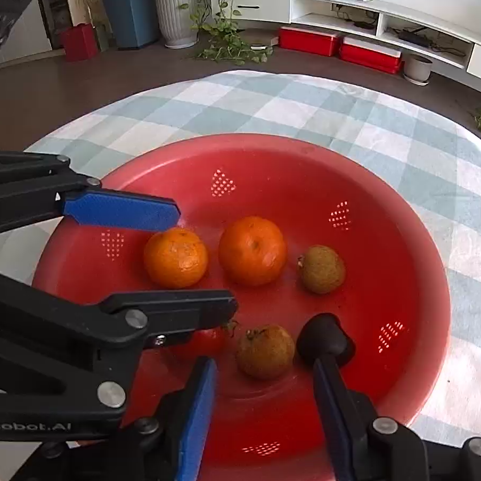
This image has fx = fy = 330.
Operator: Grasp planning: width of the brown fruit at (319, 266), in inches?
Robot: 1.1 in
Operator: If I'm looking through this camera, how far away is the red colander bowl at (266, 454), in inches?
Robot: 4.3 in
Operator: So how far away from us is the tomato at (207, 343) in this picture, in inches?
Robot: 6.1 in
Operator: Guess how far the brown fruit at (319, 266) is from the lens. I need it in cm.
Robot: 18.0 cm
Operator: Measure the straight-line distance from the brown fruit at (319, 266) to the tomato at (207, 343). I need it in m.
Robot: 0.075 m
